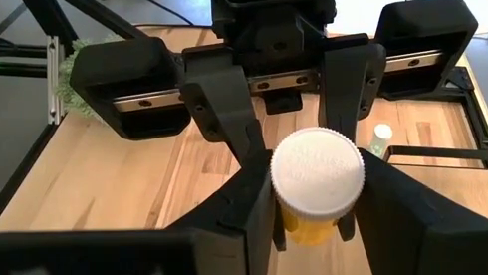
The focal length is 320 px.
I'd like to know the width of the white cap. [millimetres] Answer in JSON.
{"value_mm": 25}
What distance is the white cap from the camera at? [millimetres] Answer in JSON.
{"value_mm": 87}
